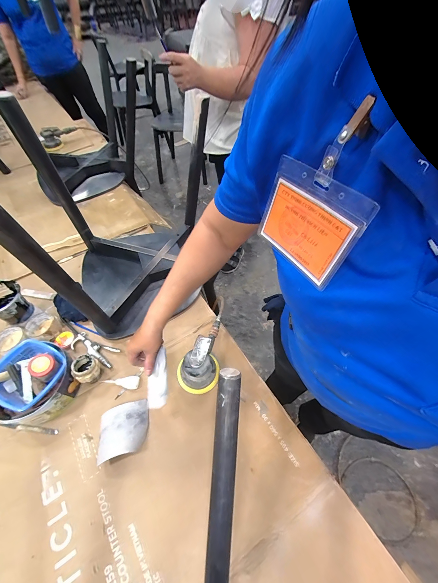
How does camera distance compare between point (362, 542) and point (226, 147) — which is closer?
point (362, 542)

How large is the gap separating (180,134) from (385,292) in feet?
8.851

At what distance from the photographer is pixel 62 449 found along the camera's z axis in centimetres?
56.3

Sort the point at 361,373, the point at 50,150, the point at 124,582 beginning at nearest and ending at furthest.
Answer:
the point at 361,373
the point at 124,582
the point at 50,150

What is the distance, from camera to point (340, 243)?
0.625 ft

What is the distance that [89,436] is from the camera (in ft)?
1.893

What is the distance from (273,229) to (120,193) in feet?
3.615

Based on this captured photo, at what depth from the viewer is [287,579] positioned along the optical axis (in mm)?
445

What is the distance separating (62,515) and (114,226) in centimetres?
91.4

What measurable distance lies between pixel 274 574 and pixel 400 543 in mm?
895

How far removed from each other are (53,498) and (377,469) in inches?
49.29

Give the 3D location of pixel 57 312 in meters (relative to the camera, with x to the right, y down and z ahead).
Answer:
(-0.527, 0.069, 0.762)

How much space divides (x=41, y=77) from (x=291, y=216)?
2.653 metres

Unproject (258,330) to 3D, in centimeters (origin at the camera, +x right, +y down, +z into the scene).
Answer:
(23.8, 23.6, 142.0)

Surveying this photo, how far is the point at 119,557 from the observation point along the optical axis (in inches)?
18.30

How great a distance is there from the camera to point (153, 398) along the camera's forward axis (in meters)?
0.497

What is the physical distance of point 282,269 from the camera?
0.255 metres

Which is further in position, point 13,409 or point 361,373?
point 13,409

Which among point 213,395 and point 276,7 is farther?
point 276,7

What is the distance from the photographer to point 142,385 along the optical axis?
2.111 ft

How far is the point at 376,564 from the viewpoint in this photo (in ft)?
1.487

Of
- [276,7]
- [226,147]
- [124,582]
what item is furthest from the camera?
[226,147]

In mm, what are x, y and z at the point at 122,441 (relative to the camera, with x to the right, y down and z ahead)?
(-219, 343, 532)
